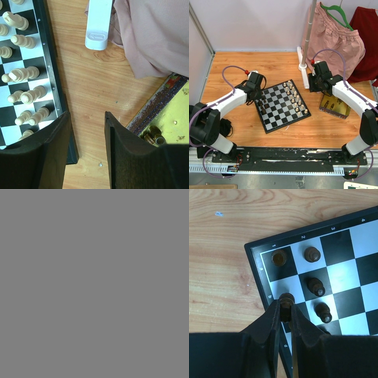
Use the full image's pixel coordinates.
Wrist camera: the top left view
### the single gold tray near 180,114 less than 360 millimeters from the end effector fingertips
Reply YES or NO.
YES.

